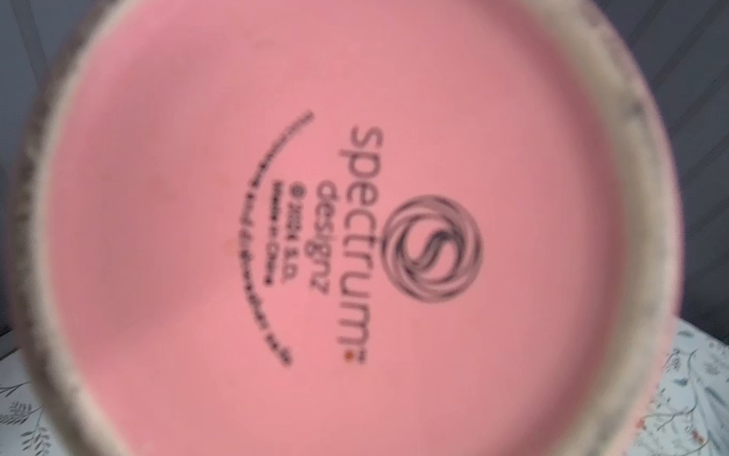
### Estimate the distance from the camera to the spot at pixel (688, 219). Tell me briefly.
Estimated at 64.5 centimeters.

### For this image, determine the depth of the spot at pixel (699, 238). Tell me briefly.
I'd estimate 65.0 centimeters.

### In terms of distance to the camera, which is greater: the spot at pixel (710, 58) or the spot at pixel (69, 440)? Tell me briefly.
Probably the spot at pixel (710, 58).

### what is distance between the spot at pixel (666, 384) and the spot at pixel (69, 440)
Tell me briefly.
Estimated: 70.5 centimeters.

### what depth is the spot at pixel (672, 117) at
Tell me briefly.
Roughly 59.2 centimeters.

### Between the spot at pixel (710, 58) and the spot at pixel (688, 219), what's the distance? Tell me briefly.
Just about 22.0 centimeters.

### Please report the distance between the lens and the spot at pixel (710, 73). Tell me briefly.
I'd say 55.5 centimeters.

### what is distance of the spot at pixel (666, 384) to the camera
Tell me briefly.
Somewhere near 55.4 centimeters.

